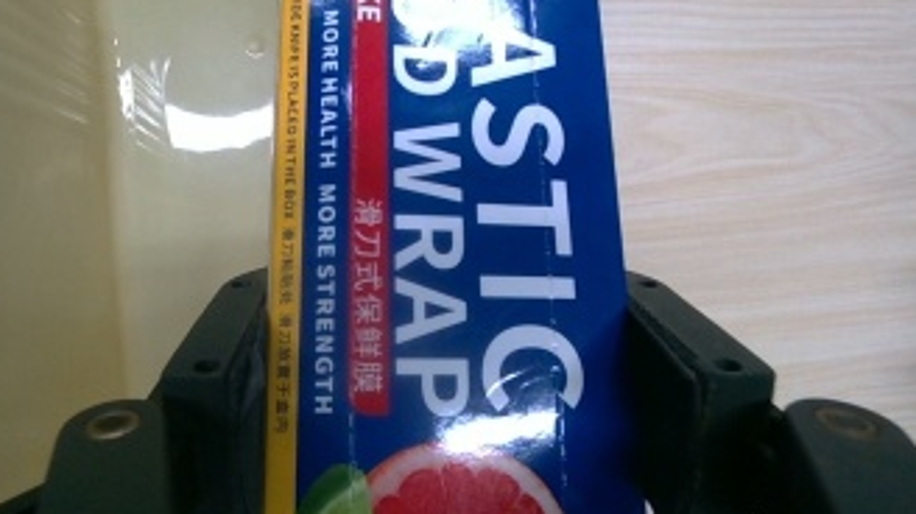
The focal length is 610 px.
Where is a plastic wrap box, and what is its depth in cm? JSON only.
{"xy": [456, 286], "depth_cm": 8.6}
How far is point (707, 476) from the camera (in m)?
0.071
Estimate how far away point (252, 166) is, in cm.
28.7
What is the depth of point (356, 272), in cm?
8.6
